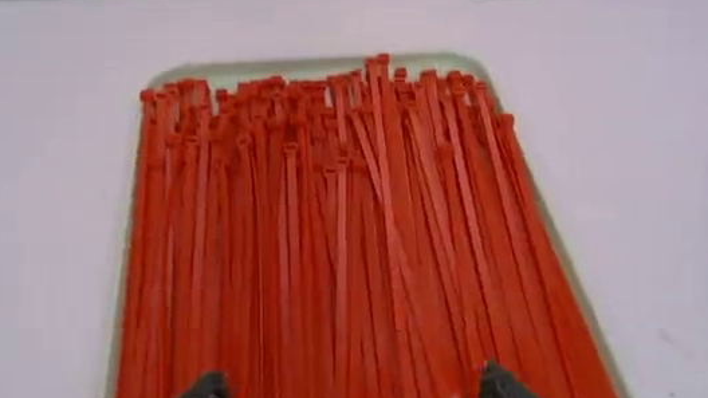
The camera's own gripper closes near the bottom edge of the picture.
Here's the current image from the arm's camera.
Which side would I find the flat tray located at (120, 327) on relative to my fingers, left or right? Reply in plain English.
To center on the flat tray located at (120, 327), the arm must translate left.
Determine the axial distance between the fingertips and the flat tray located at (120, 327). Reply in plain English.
The gripper's remaining advance to be level with the flat tray located at (120, 327) is 6.0 inches.
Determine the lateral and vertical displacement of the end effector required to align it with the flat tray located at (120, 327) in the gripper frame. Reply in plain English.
The in-plane displacement from the gripper axis to the flat tray located at (120, 327) amounts to 4.9 inches to the left and 4.3 inches down.
